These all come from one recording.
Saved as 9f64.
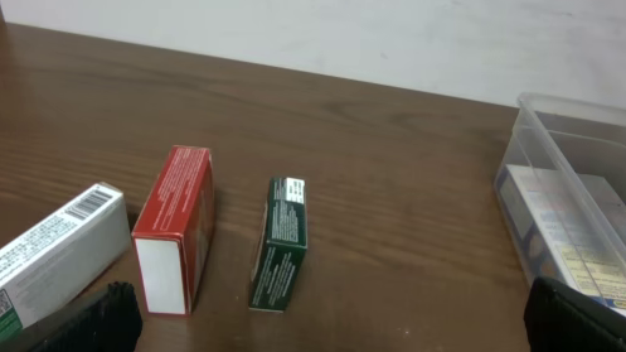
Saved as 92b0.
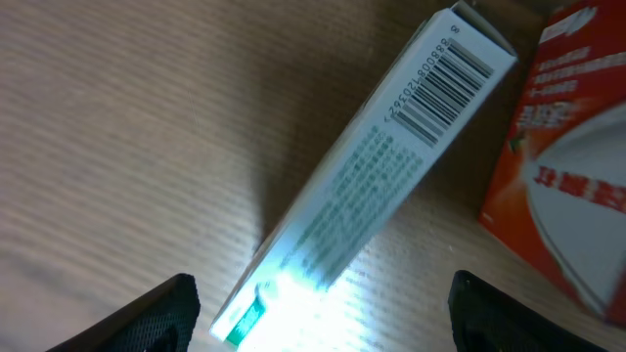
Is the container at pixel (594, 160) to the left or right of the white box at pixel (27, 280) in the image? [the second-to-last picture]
right
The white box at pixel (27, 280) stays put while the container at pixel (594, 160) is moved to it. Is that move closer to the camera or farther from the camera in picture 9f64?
closer
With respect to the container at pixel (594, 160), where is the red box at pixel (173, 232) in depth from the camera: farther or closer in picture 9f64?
closer
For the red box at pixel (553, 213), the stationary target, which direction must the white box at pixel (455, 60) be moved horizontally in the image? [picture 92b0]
right
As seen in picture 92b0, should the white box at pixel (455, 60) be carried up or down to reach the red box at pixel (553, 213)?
down
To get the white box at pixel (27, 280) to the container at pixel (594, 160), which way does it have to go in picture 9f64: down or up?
up
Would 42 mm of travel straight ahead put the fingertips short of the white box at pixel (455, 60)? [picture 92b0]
no
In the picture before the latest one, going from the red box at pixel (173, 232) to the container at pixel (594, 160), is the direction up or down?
up
